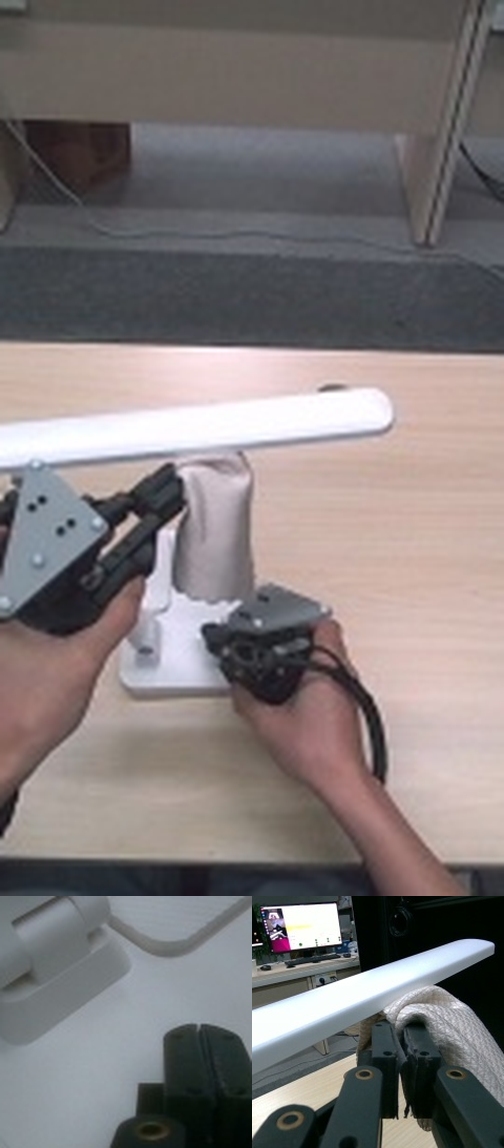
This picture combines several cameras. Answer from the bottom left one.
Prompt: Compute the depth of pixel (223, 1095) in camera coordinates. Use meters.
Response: 0.074 m

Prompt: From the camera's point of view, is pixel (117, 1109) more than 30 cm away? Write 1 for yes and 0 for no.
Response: 0

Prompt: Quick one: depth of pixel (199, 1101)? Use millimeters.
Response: 74 mm

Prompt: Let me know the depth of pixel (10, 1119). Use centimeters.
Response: 11.0 cm

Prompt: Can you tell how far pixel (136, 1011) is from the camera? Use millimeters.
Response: 128 mm

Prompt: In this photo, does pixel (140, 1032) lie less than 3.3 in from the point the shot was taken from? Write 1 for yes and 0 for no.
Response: 0

